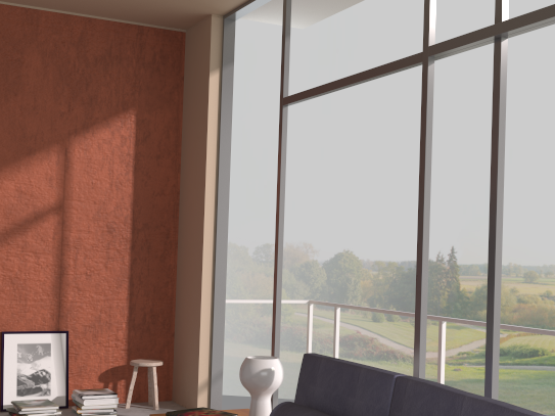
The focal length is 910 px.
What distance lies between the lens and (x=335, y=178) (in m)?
23.7

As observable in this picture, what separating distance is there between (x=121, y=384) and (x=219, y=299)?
41.3 inches

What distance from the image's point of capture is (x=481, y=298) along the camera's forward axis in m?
22.5

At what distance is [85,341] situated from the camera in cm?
682

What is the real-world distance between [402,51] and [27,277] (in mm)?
18083

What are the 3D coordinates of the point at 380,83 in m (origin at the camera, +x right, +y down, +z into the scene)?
(2.69, -3.24, 23.53)

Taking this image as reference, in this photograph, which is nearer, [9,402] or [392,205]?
[9,402]

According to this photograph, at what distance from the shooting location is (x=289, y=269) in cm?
2388

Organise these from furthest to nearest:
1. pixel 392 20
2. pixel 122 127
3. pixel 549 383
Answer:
pixel 392 20 → pixel 549 383 → pixel 122 127

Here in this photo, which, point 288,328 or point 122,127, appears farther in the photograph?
point 288,328

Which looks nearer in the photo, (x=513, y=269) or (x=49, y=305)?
(x=49, y=305)

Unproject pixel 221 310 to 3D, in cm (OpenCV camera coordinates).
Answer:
(-40, 74, 662)

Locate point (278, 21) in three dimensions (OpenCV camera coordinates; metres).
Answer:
(0.01, -1.39, 6.83)

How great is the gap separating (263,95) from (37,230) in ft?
58.9

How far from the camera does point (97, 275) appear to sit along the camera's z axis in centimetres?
687

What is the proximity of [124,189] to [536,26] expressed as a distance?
161 inches

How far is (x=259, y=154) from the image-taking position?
24.3 meters

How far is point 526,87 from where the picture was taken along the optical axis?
22.5 meters

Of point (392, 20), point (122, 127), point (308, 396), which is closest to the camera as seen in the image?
point (308, 396)

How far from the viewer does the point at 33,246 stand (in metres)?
6.69

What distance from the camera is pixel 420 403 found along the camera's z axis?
11.0 feet

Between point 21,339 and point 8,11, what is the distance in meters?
2.34

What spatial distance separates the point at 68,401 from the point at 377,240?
17.1m
